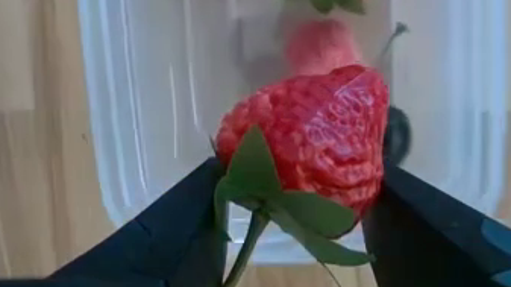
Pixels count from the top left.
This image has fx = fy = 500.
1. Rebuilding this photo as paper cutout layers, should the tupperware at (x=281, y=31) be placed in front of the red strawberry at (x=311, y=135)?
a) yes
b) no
b) no
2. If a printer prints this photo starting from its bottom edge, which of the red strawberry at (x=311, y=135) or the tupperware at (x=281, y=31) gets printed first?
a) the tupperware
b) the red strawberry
b) the red strawberry
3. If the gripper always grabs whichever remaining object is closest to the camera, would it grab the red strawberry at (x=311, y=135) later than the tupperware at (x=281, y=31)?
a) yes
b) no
b) no
